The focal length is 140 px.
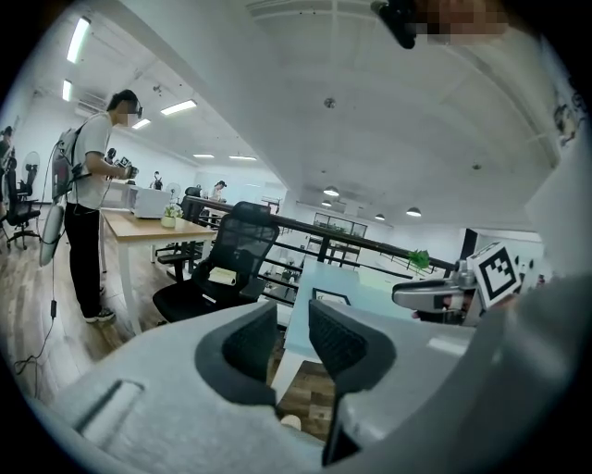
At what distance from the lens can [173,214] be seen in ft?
2.806

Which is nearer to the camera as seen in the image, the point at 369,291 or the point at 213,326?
the point at 213,326

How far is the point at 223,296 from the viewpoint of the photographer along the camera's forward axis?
2.352 ft

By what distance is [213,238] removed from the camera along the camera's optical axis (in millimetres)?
1132

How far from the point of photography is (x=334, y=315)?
0.081 metres

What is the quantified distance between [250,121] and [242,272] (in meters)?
2.284

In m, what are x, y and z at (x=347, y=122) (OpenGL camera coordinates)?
(1.188, 2.534, -2.573)

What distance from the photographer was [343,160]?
4022 mm

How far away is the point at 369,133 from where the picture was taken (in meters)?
2.682

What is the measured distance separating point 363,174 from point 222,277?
5.174 m

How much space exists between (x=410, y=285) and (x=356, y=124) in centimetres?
370.0

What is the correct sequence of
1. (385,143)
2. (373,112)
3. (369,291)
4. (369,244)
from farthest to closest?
(385,143) → (373,112) → (369,244) → (369,291)

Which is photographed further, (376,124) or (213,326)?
(376,124)

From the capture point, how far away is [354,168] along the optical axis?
4203 mm

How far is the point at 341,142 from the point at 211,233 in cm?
382.3

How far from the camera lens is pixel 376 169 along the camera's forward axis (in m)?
3.917

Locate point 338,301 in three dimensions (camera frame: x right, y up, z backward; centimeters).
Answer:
(16.3, -25.6, -48.7)
